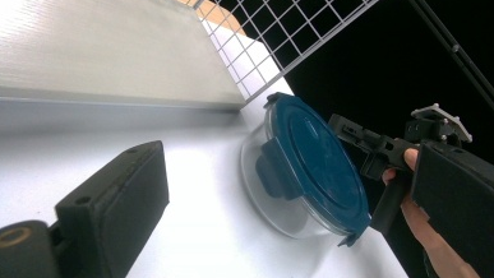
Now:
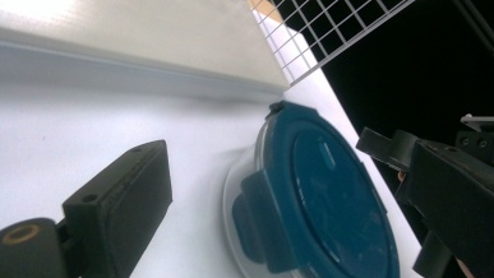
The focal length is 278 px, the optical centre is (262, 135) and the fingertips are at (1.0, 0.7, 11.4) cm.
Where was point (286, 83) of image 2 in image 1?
[242, 100]
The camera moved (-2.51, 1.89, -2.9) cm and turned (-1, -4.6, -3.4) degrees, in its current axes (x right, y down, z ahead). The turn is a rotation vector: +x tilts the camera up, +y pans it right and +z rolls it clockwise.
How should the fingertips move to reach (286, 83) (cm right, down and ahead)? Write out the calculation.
Same point in image 1: (242, 100)
Lens distortion: small
Corrected for the turn = (242, 100) rotated by (1, 4.6, 3.4) degrees = (267, 95)
Shift in x = 267 − 286 = -19 px
Pixels from centre = 267 − 262 = 5 px
Depth = (focal length × move right − pixels from centre × move ahead) / shift = (278 × (-2.51) − 5 × (-2.9)) / (-19) = (-697.78 − (-14.5)) / (-19) = -683.28 / (-19) = 36.0 cm
Right of the camera = (x − centre x) × depth / focal length = (286 − 262) × 36.0 / 278 = 3.1 cm
Down from the camera = (y − centre y) × depth / focal length = (83 − 135) × 36.0 / 278 = -6.7 cm
Offset = (right, down, depth) − fingertips = (3.1, -6.7, 36.0) − (1.0, 0.7, 11.4) = (2.1, -7.4, 24.6) cm
Between the fingers? no
